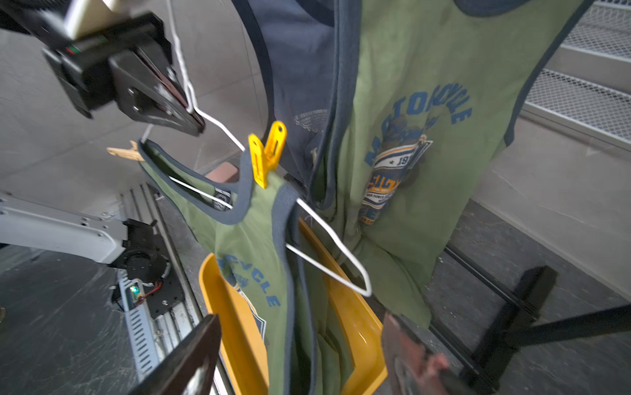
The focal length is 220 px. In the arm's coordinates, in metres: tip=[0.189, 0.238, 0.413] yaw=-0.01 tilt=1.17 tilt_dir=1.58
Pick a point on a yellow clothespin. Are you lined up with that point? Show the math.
Yellow clothespin: at (266, 158)
Spot straight below the gripper: (314, 382)
Offset right in the picture ~ -0.031 m
Offset up in the picture ~ 0.110 m
Picture right, in the arm's axes = (cos(yaw), sin(yaw)) = (cos(-0.01), sin(-0.01)) = (1.000, -0.010)
Picture up, in the arm's axes = (-sin(yaw), cos(yaw)) = (0.010, 1.000)
Move = offset right * picture right + offset up * picture up = -0.031 * (1.000, -0.010) + 0.110 * (0.010, 1.000) = (-0.030, 0.110) m
Goal = tip + move = (0.189, 0.238) + (-0.030, 0.110) = (0.159, 0.348) m
Distance to move = sqrt((-0.030)**2 + 0.110**2) = 0.114 m
Lined up (within 0.02 m)? 0.114 >= 0.02, so no
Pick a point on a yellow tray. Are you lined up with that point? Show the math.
Yellow tray: at (244, 353)
Spot straight below the gripper: (314, 382)
Offset right in the picture ~ -0.133 m
Offset up in the picture ~ 0.041 m
Picture right, in the arm's axes = (cos(yaw), sin(yaw)) = (cos(-0.01), sin(-0.01)) = (1.000, -0.010)
Picture up, in the arm's axes = (-sin(yaw), cos(yaw)) = (0.010, 1.000)
Move = offset right * picture right + offset up * picture up = -0.133 * (1.000, -0.010) + 0.041 * (0.010, 1.000) = (-0.133, 0.042) m
Goal = tip + move = (0.189, 0.238) + (-0.133, 0.042) = (0.056, 0.280) m
Distance to move = sqrt((-0.133)**2 + 0.042**2) = 0.139 m
Lined up (within 0.02 m)? 0.139 >= 0.02, so no
